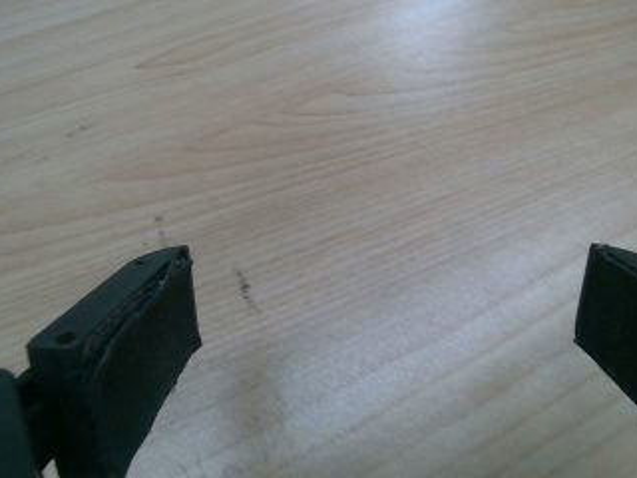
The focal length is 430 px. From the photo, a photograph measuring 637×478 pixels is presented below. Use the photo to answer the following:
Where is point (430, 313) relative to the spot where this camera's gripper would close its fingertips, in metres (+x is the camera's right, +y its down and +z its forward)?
(0.020, 0.015, 0.018)

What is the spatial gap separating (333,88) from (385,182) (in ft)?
0.168

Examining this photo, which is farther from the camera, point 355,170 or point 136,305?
point 355,170

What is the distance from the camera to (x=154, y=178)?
163 millimetres

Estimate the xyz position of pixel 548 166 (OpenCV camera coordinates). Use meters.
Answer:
(0.084, -0.026, 0.153)

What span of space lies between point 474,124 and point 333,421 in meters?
0.119

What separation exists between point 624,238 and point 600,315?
2.71 inches

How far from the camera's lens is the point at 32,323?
140 mm

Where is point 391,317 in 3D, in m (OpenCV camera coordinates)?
(0.022, 0.024, 0.132)

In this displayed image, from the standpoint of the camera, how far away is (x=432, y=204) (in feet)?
0.489

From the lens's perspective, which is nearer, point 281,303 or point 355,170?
point 281,303

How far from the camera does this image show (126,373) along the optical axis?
2.71 inches

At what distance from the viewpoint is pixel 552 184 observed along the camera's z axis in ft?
0.489

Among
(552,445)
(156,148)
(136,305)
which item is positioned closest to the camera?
(136,305)

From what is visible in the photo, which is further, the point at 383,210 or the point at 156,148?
the point at 156,148

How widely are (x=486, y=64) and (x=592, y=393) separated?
0.133 m

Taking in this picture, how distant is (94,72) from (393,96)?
130 millimetres

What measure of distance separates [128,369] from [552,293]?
0.120 metres

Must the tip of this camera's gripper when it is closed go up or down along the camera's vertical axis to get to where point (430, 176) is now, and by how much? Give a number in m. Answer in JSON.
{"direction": "up", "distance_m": 0.030}

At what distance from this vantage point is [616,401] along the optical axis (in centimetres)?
11.5

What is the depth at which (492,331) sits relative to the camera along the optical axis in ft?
0.416

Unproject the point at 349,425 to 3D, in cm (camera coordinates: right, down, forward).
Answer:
(0.9, 5.1, 11.8)

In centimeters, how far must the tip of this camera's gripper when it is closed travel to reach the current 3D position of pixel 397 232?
3.5

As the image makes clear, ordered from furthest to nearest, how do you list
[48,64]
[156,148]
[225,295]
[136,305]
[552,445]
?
[48,64]
[156,148]
[225,295]
[552,445]
[136,305]

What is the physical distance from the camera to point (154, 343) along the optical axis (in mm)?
78

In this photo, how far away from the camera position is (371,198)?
152 millimetres

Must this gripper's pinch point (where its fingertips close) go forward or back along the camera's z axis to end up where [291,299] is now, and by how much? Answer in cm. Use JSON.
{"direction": "forward", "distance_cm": 2.4}
